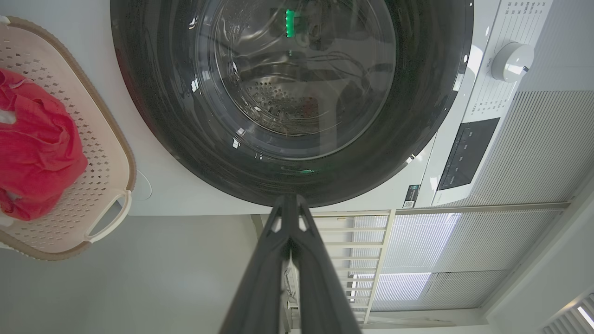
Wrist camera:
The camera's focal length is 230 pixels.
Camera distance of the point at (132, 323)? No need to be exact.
That's 60 cm.

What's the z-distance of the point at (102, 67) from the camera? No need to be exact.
It's roughly 37 cm from the lens.

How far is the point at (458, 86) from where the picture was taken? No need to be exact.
Roughly 32 cm.

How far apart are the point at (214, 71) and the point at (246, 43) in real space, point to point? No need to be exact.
Around 7 cm.

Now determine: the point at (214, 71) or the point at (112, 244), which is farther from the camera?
Farther: the point at (112, 244)

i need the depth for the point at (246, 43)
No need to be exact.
The camera is 35 cm from the point at (246, 43).

